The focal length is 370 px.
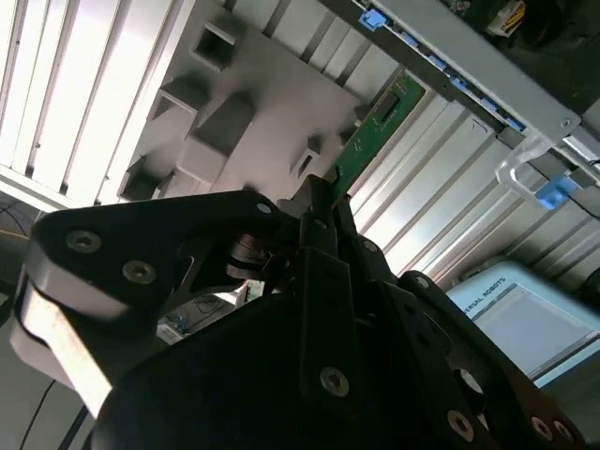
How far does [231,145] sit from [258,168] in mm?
134

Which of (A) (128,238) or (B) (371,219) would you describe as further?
(B) (371,219)

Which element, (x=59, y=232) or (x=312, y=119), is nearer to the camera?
(x=59, y=232)

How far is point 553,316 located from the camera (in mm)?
455

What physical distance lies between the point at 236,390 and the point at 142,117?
14.73 inches

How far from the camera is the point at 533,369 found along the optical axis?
20.04 inches

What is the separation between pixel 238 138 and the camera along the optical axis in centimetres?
29.5

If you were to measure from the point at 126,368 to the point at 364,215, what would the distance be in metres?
0.376

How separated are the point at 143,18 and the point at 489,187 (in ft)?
1.251

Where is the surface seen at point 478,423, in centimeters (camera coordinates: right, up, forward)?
(3.4, -3.8, 7.0)

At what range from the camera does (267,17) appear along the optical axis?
12.83 inches

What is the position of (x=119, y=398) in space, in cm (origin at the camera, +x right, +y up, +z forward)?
(-2.7, -2.6, 5.5)

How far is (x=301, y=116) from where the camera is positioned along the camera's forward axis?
0.365m

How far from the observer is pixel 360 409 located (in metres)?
0.064

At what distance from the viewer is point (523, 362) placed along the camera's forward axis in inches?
19.71

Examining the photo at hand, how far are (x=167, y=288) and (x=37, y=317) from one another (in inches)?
1.10

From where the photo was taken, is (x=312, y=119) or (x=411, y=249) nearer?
(x=312, y=119)

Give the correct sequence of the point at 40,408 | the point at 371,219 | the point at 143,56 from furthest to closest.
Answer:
the point at 40,408 > the point at 371,219 > the point at 143,56

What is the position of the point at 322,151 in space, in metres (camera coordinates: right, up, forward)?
(0.024, 0.073, 0.382)

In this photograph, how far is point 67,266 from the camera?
0.068m

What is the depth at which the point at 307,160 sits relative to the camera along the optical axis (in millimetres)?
371

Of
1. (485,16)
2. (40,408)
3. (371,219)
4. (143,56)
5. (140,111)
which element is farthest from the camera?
(40,408)

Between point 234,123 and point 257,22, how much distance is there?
99 millimetres
